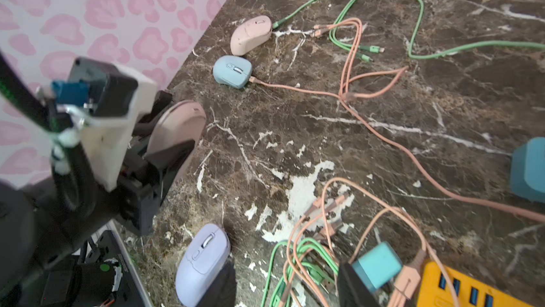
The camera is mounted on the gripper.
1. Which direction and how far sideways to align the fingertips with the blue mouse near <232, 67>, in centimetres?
It's 10.9 centimetres left.
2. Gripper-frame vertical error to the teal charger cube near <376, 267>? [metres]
The up/down offset of the teal charger cube near <376, 267> from the tool axis, in the tool frame, is 0.122 metres down.
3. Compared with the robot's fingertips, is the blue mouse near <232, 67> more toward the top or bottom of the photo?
The blue mouse near <232, 67> is closer to the top edge than the robot's fingertips.
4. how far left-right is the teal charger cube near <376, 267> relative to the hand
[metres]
0.089 metres right to line up with the teal charger cube near <376, 267>.
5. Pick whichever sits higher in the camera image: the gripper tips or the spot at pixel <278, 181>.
In the camera image, the spot at pixel <278, 181> appears higher than the gripper tips.
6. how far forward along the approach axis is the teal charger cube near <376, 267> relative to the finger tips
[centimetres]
7.1 centimetres ahead.
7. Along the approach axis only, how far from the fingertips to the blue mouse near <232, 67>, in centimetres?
Around 37.9 centimetres to go.
